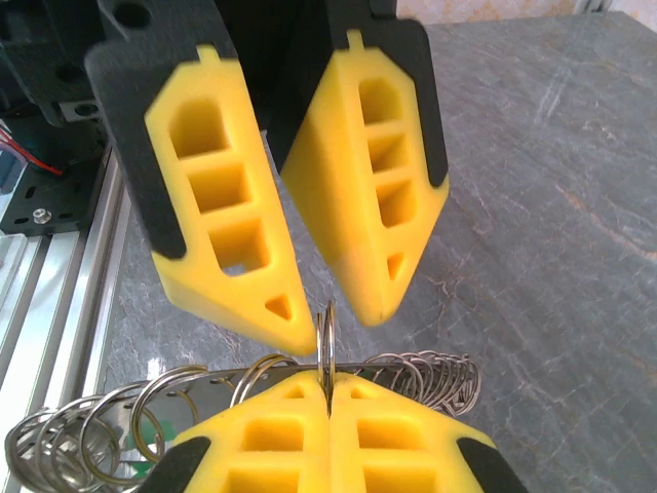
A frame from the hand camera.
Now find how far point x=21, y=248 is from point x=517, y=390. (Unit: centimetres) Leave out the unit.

39.0

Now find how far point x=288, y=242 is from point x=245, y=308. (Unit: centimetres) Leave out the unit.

1.6

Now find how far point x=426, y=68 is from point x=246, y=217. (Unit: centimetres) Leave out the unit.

5.8

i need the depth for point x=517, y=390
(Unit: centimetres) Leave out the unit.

25.4

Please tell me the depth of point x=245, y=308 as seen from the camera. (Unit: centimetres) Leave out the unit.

8.0

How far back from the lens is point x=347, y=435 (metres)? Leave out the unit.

0.064

